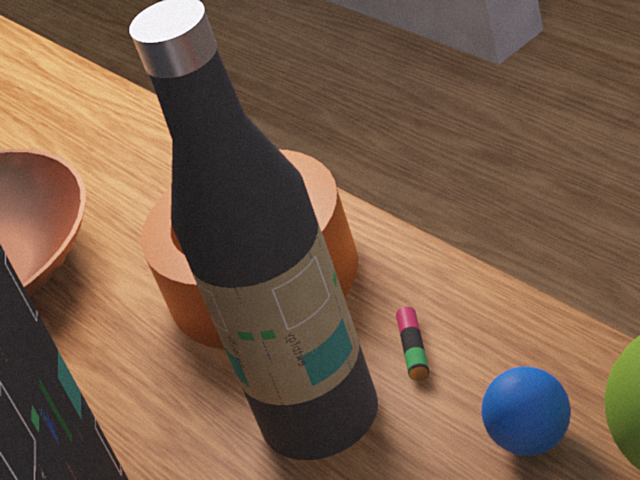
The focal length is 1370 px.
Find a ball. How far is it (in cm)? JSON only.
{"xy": [526, 411], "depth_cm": 59.6}
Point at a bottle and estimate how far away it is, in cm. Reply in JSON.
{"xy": [255, 247], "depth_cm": 56.9}
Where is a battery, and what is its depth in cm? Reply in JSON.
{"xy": [412, 343], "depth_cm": 68.0}
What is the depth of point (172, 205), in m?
0.581
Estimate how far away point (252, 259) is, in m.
0.572
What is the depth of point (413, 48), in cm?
232.9
